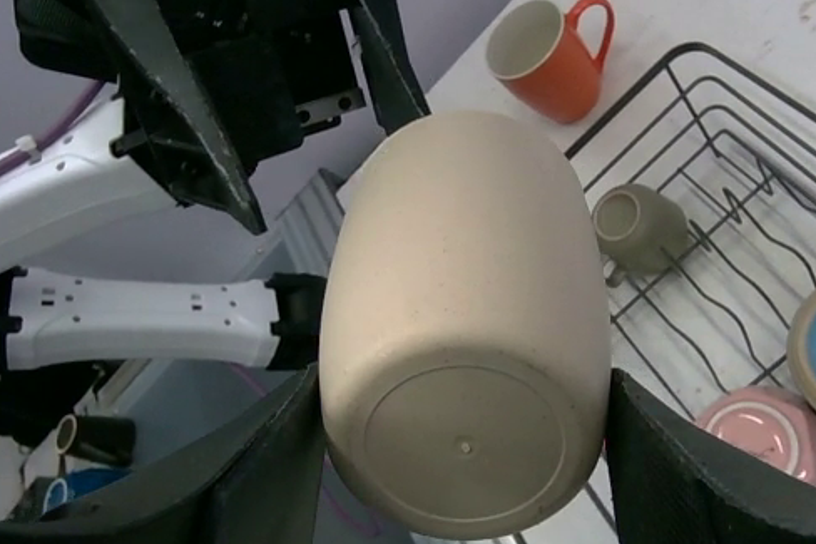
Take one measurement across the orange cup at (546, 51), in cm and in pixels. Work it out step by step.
Real size: about 10.9 cm
Edge pixels: (488, 39), (602, 64)
Size in pixels = sqrt((602 - 488)^2 + (64 - 39)^2) = 117 px
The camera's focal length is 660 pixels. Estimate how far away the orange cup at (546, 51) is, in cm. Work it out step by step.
Distance = focal length * real size / size in pixels = 660 * 10.9 / 117 = 61.5 cm
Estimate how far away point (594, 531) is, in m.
0.505
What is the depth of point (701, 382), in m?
0.492
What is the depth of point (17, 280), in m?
0.473
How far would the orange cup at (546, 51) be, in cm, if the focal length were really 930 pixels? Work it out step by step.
Distance = focal length * real size / size in pixels = 930 * 10.9 / 117 = 86.6 cm
